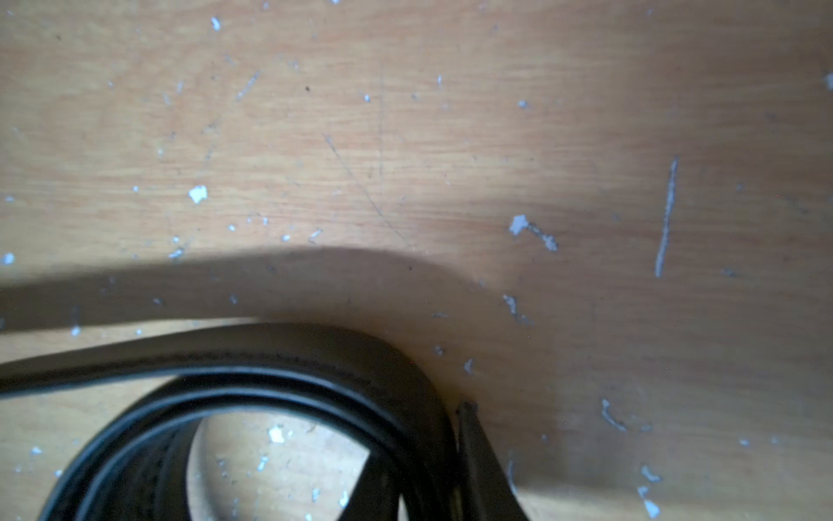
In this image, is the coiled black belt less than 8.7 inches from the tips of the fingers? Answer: Yes
